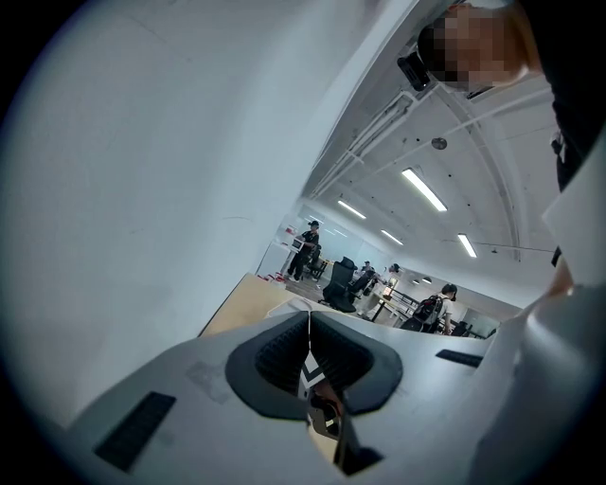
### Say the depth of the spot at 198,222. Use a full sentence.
The camera sees the spot at 198,222 at a depth of 0.4 feet.

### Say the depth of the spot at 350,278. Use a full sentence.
The camera sees the spot at 350,278 at a depth of 8.2 feet.

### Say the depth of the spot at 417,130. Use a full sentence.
The camera sees the spot at 417,130 at a depth of 5.4 feet.

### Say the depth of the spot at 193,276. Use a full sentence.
The camera sees the spot at 193,276 at a depth of 0.5 feet.

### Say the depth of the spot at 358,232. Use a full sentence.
The camera sees the spot at 358,232 at a depth of 16.6 feet.

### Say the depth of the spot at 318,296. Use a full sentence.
The camera sees the spot at 318,296 at a depth of 10.8 feet.

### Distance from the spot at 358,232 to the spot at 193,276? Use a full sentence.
The distance from the spot at 193,276 to the spot at 358,232 is 17.5 feet.

